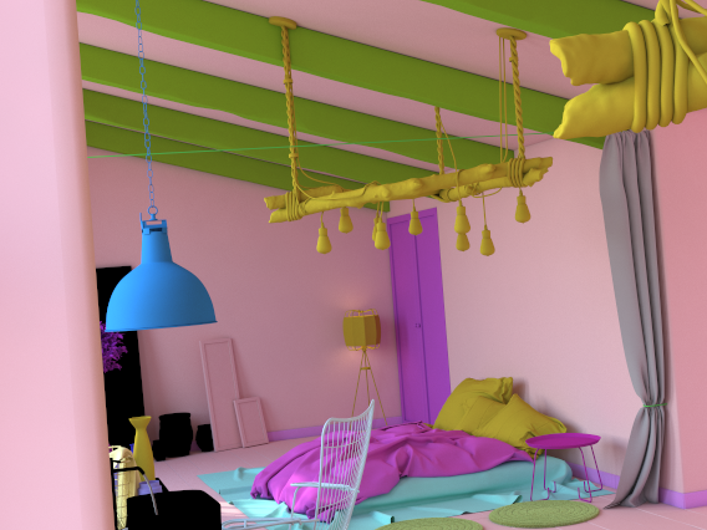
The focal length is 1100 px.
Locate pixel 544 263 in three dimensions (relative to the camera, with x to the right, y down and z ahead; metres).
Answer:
(1.70, -0.02, 9.79)

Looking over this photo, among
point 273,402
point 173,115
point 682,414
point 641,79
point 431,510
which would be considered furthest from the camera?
point 273,402

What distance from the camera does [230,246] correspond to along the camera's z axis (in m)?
13.1

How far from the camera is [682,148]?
8060mm

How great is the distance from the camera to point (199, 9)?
736 centimetres

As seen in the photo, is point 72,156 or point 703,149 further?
point 703,149

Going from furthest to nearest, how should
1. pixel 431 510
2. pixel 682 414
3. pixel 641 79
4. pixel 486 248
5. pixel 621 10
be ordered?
1. pixel 431 510
2. pixel 682 414
3. pixel 486 248
4. pixel 621 10
5. pixel 641 79

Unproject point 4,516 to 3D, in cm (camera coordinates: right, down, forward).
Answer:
(-26, 18, 82)

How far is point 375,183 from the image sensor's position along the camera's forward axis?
708cm

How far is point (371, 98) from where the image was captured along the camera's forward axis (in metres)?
9.23

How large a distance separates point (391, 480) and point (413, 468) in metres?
0.28

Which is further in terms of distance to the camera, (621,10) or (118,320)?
(621,10)

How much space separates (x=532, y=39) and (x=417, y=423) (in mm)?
4685

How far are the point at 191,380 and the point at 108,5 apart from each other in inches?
256

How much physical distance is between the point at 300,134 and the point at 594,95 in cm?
935

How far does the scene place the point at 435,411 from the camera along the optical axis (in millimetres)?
12666

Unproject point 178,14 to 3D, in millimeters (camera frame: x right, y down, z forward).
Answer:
(-1152, -1655, 7321)

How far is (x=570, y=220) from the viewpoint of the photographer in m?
9.28

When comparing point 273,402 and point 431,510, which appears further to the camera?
point 273,402

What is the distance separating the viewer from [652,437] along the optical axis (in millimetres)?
8040

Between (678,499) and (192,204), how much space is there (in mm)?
7030

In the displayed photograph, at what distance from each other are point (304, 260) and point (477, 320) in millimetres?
2886

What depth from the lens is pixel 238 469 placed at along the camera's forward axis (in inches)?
437
